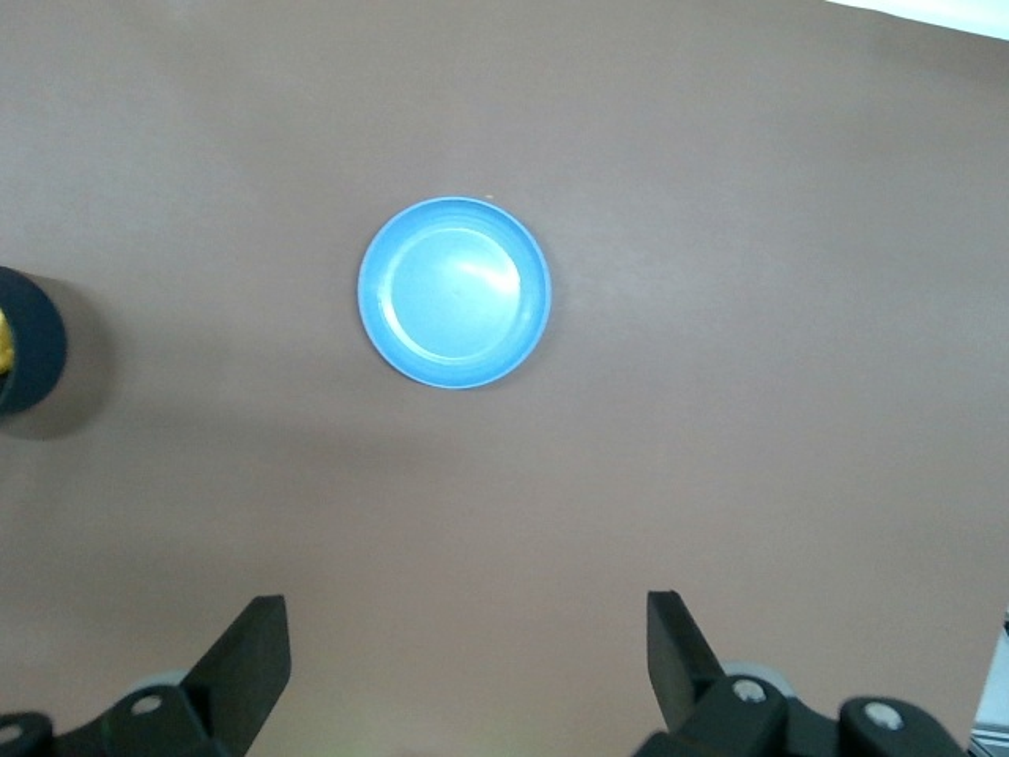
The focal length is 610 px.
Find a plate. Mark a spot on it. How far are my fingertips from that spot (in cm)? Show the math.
Where the fingertips would meet: at (467, 603), depth ~ 16.4 cm
Plate: at (453, 283), depth ~ 64.6 cm
Ahead = object depth - fingertip depth = 64.6 - 16.4 = 48.2 cm
Right of the fingertips ~ -4.7 cm
Down from the fingertips ~ -16.3 cm
Straight-line distance = sqrt(ahead**2 + right**2 + down**2) = sqrt(48.2**2 + (-4.7)**2 + (-16.3)**2) = 51.1 cm
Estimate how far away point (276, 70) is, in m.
0.616
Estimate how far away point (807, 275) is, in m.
0.672
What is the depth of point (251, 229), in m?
0.636
